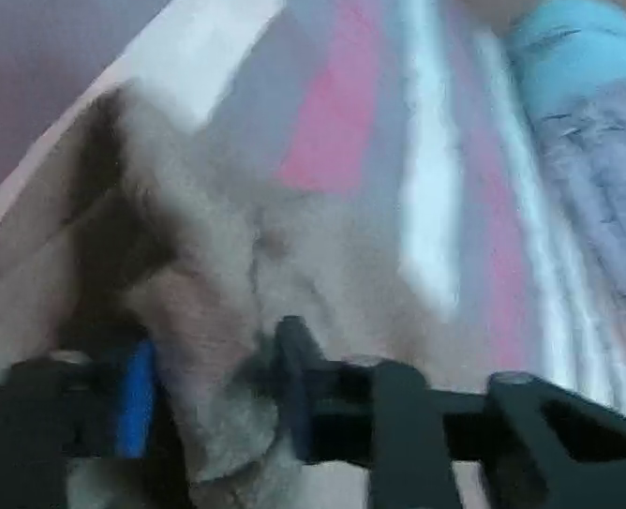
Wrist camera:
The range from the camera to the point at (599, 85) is 0.880 metres.
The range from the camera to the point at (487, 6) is 1.619 metres.
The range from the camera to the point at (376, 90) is 0.512 metres.
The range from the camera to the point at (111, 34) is 0.272 metres.
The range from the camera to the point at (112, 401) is 0.102 metres.
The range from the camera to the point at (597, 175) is 0.911 metres.
